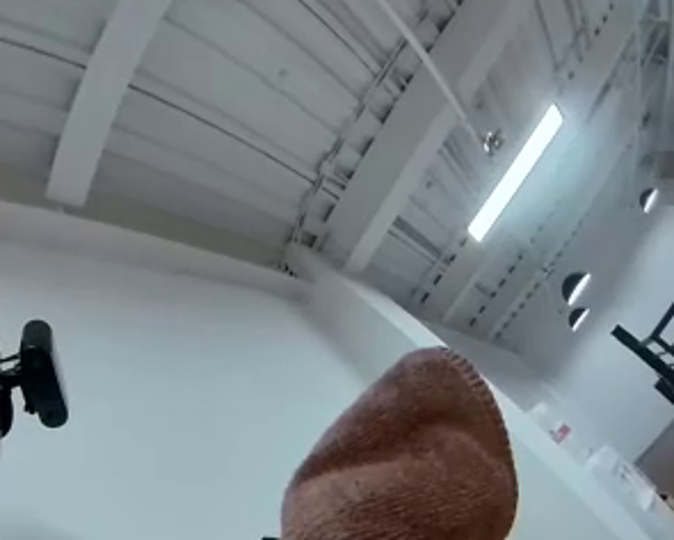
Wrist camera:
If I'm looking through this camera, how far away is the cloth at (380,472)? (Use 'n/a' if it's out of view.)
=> 0.079 meters
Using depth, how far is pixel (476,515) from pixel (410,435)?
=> 0.029 meters
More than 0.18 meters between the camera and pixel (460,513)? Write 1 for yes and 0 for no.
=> 0
